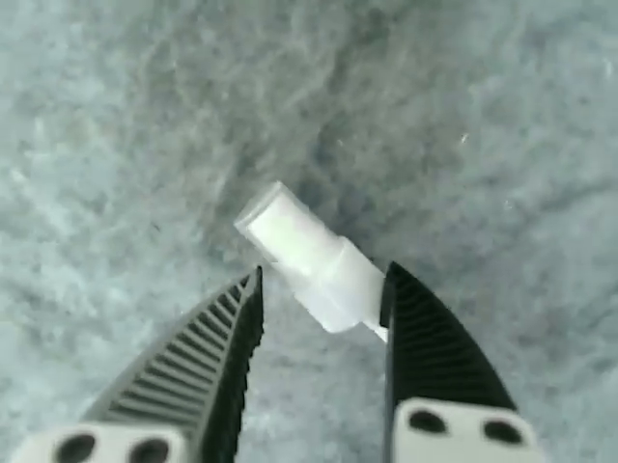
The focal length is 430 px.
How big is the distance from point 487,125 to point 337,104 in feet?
0.137

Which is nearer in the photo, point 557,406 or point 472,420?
point 472,420

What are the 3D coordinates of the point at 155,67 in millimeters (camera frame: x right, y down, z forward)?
(-39, -43, 113)

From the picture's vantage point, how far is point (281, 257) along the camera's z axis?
11.6 cm

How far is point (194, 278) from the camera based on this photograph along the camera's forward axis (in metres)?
0.138

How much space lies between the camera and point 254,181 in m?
0.126

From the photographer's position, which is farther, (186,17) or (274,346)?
(274,346)

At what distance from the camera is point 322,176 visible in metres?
0.125

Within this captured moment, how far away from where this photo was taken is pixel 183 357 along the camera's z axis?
0.095m

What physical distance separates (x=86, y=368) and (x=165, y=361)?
7.8cm

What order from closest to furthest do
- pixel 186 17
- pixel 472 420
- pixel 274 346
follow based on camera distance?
pixel 472 420 → pixel 186 17 → pixel 274 346

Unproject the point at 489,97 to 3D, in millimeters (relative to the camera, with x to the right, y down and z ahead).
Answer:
(49, -36, 117)

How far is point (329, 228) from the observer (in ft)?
0.431

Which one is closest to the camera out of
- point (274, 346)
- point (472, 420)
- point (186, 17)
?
point (472, 420)

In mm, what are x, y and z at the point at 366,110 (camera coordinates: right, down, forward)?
(16, -34, 118)

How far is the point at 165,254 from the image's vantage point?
0.442ft

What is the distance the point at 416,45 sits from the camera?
11.2 centimetres

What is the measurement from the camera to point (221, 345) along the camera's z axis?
0.098 metres

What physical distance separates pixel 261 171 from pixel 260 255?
2.7cm

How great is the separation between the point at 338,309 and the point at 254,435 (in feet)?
0.254

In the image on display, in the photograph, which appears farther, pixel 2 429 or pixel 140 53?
pixel 2 429

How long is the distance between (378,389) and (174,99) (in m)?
0.116

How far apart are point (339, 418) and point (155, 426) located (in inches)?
3.94
